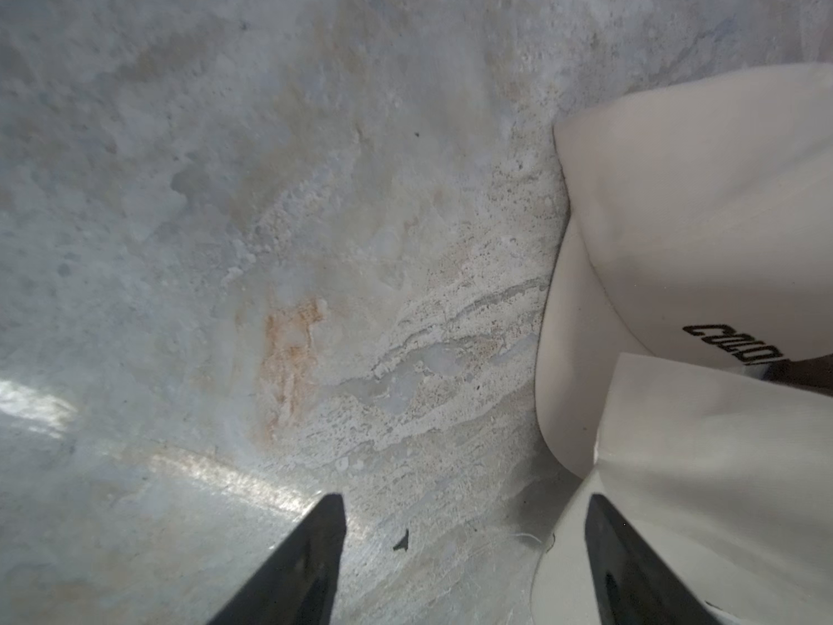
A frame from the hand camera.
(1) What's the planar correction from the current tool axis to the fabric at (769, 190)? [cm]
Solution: 10.6 cm to the right, 6.0 cm up
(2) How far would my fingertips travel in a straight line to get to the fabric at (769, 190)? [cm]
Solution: 14.0 cm
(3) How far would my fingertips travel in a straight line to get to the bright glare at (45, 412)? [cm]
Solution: 12.5 cm
